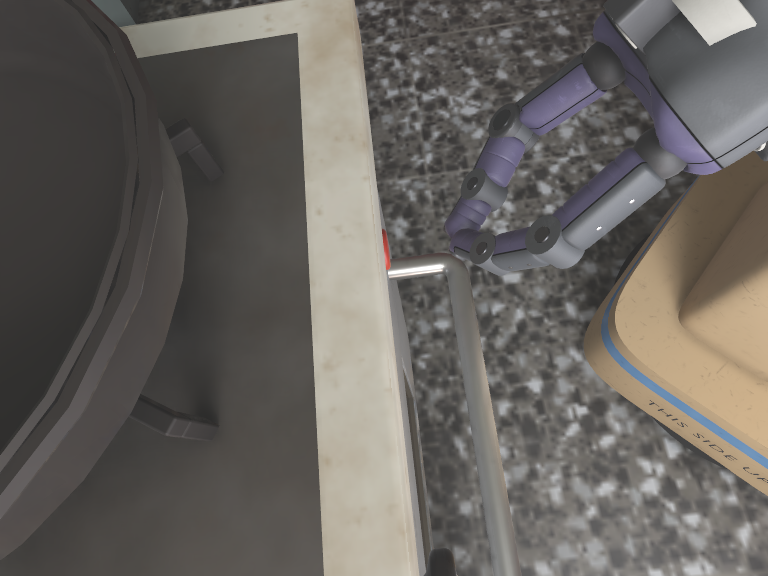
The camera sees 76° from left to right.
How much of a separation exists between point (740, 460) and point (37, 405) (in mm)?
975

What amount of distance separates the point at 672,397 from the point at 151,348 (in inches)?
32.94

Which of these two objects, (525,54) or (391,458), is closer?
(391,458)

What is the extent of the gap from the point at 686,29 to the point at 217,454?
0.677 ft

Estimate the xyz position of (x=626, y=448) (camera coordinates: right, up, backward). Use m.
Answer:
(0.441, -0.292, -0.895)

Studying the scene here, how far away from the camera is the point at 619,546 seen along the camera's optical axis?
33.21 inches

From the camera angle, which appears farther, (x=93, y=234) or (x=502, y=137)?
(x=502, y=137)

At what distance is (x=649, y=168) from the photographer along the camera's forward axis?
0.577 ft

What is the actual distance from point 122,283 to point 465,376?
0.25 meters

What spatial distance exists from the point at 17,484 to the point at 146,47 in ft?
0.67

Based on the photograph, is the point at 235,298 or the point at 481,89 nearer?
the point at 235,298

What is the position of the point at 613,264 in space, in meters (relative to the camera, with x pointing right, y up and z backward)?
(0.474, 0.049, -1.018)

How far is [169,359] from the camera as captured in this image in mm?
175

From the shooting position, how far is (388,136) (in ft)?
3.88

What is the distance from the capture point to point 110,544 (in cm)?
15.6

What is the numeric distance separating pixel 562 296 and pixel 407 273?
0.74 m

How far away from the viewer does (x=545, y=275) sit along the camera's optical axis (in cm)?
102.4

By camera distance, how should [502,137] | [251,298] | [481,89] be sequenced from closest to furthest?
[251,298] → [502,137] → [481,89]

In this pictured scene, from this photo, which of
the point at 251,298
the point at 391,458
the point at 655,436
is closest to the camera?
the point at 391,458

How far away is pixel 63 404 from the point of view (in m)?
0.10

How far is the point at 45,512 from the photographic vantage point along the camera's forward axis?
120 millimetres

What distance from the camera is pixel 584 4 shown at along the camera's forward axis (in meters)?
1.26

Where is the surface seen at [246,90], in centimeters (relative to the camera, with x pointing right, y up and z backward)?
(-6.0, 8.6, -21.5)
